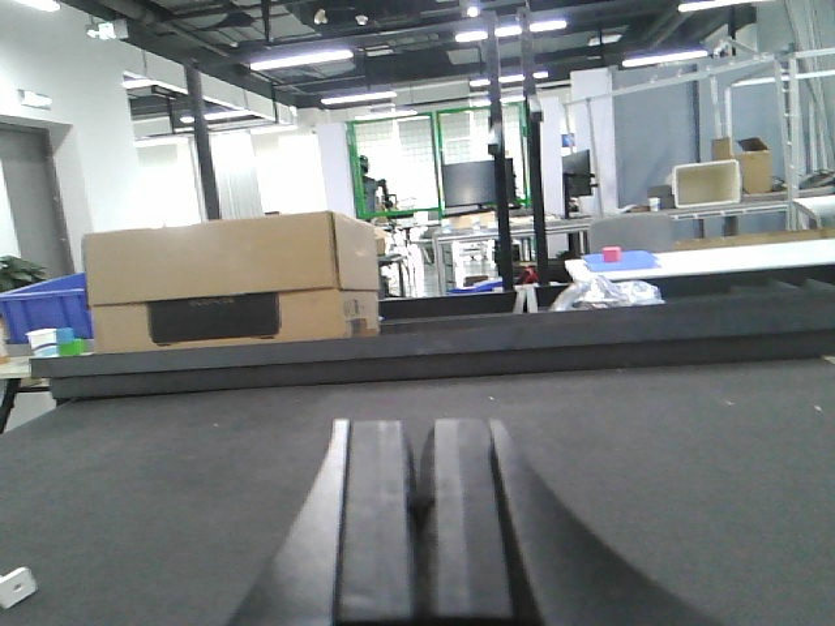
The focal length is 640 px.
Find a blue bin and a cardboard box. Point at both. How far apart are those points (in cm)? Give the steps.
Blue bin: at (54, 303), depth ~ 177.6 cm
Cardboard box: at (285, 277), depth ~ 107.9 cm
Gap across the image ~ 76.5 cm
Depth gap = 177.6 - 107.9 = 69.7 cm
Total distance = sqrt(gap across the image**2 + depth gap**2) = sqrt(76.5**2 + 69.7**2) = 103.5 cm
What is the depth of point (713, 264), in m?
1.989
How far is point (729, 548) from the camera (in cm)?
50.5
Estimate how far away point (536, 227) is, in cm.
194.1
